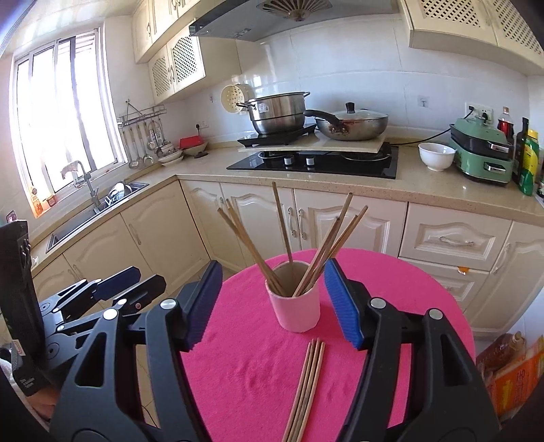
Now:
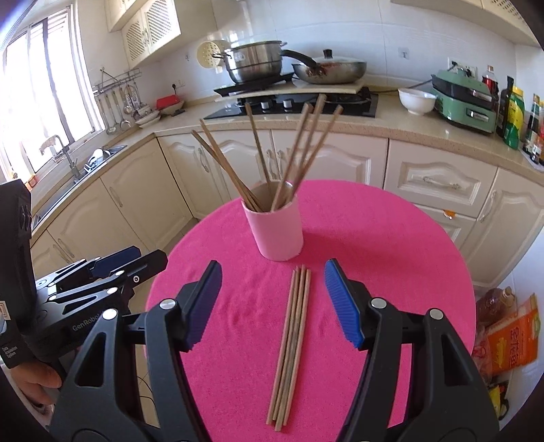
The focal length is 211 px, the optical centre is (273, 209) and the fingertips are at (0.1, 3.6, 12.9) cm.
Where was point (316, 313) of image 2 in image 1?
[327, 382]
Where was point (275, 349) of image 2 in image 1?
[286, 410]
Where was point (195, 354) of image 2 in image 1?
[212, 406]
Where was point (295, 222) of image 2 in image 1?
[313, 298]
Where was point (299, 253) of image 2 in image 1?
[315, 325]
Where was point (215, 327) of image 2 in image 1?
[232, 387]
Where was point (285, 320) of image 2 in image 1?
[298, 386]
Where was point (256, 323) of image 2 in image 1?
[271, 387]
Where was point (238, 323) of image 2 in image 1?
[255, 386]
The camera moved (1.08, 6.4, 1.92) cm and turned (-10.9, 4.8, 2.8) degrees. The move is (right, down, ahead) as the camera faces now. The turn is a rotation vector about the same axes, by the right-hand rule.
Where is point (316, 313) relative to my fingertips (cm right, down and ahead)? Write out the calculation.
In image 1: (327, 382)
Lens distortion: too large to triangulate
Depth ≈ 25.7 cm
Right of the camera ≈ 5.9 cm
Down from the camera ≈ 14.3 cm
From the fingertips = (right, down, depth) - fingertips = (5.9, 14.3, 25.7) - (0.1, 3.6, 12.9) = (5.8, 10.7, 12.8) cm
Would the fingertips close on that exact spot? no
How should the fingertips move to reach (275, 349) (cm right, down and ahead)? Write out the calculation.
In image 1: (286, 410)
Lens distortion: too large to triangulate
Depth ≈ 22.7 cm
Right of the camera ≈ 0.2 cm
Down from the camera ≈ 18.1 cm
From the fingertips = (right, down, depth) - fingertips = (0.2, 18.1, 22.7) - (0.1, 3.6, 12.9) = (0.1, 14.5, 9.8) cm
Would the fingertips close on that exact spot? no
